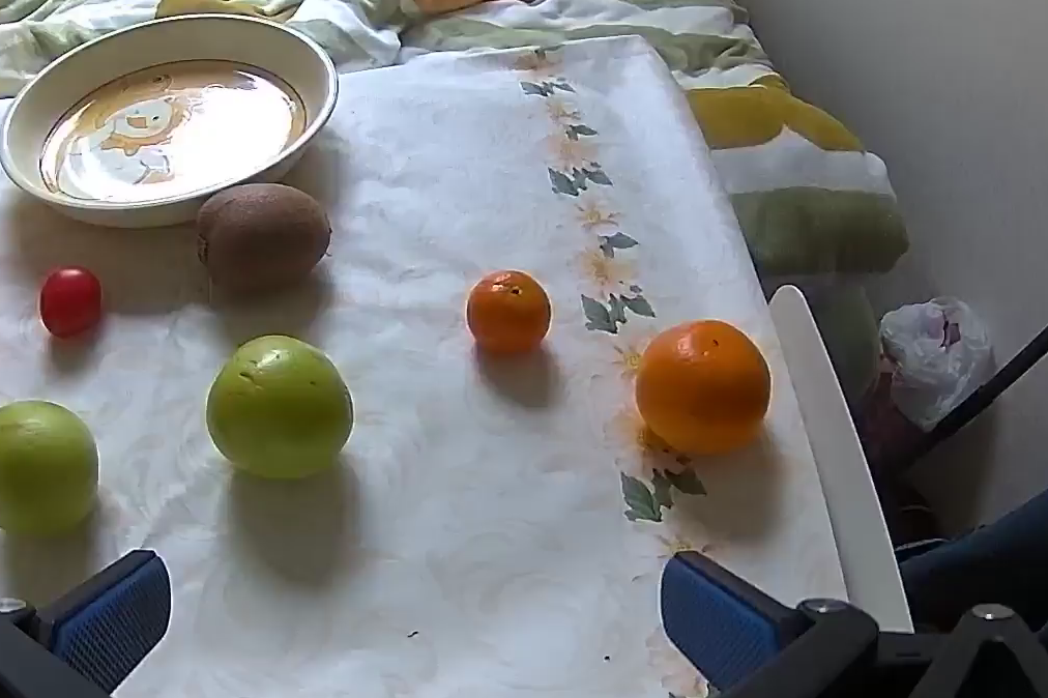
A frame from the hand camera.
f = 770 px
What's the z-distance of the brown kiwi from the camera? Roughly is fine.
329 millimetres.
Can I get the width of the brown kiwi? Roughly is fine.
Maybe 60 millimetres.
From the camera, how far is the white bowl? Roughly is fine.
447 millimetres or so.
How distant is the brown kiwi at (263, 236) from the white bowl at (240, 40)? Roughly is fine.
That's roughly 197 millimetres.
